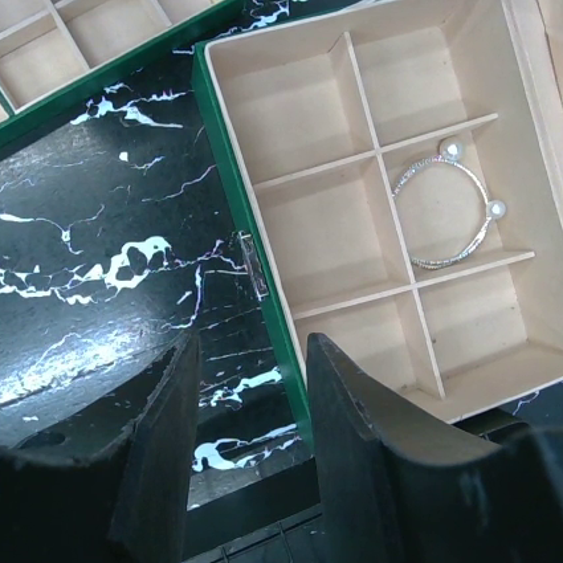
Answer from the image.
the tan compartmented tray located at x=337, y=98 horizontal side vs hand = right
viewer distance to the tan compartmented tray located at x=337, y=98 (cm) = 32.0
